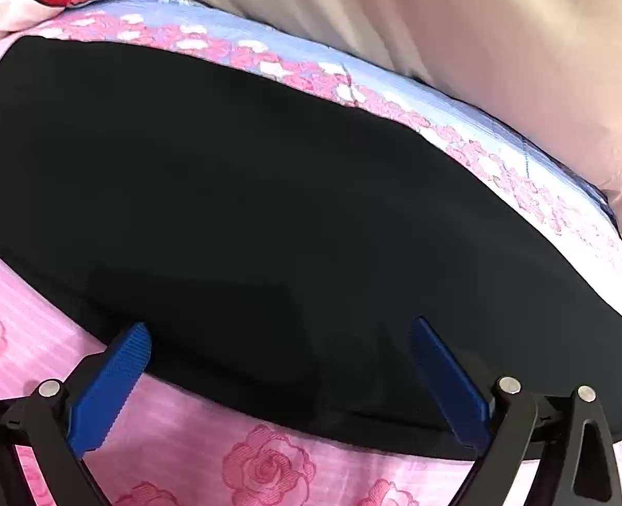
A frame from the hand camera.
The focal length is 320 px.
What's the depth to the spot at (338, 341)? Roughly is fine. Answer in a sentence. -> The depth is 121 millimetres.
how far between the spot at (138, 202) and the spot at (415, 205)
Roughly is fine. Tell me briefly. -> 146 millimetres or so.
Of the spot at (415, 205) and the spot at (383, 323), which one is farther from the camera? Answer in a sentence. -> The spot at (415, 205) is farther.
